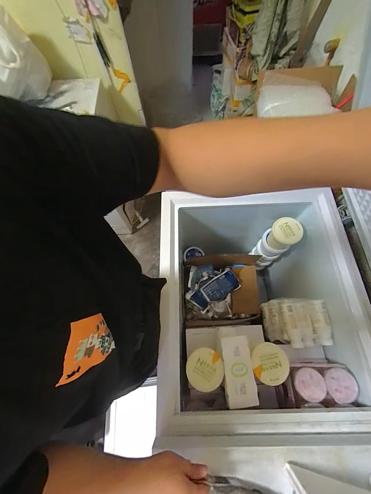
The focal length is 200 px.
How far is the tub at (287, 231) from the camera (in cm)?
85.6
